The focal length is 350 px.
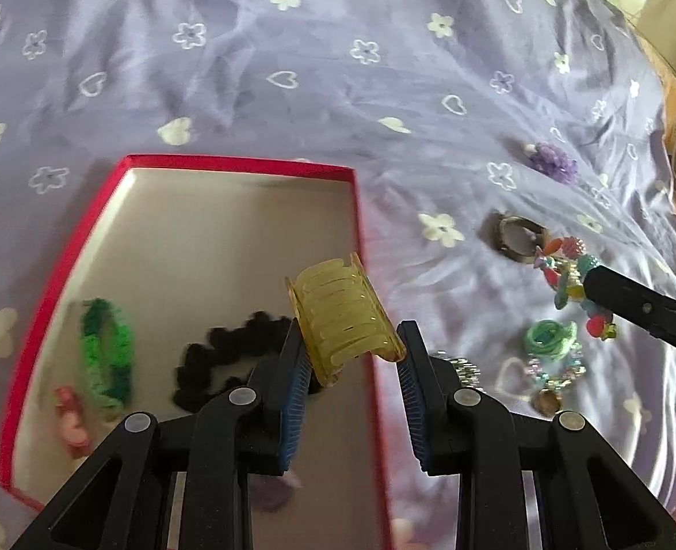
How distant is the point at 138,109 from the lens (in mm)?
318

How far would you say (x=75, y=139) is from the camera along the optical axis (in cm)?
27.4

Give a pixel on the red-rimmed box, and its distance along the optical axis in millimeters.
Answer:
[232, 164], 287 millimeters

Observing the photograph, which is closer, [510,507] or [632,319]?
[510,507]

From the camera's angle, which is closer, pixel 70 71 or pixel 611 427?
pixel 611 427

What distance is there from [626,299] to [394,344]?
0.414 feet

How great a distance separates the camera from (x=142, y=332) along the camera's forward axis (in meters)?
0.204

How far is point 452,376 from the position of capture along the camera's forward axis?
9.0 cm

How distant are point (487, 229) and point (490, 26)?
1.226 feet

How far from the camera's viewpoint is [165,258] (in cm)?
24.2

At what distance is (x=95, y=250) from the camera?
0.753 feet

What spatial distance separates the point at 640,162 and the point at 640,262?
41.7cm

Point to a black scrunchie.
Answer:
(220,368)

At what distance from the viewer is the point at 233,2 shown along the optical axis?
1.120 feet

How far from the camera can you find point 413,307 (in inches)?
10.04

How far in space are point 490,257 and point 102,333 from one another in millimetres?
314

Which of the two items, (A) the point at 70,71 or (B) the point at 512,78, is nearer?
(A) the point at 70,71

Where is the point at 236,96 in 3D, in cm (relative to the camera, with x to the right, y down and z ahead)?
(-11.7, -19.9, 35.5)

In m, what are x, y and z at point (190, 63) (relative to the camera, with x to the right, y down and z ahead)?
(-0.185, -0.252, 0.351)

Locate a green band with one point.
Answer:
(108,359)
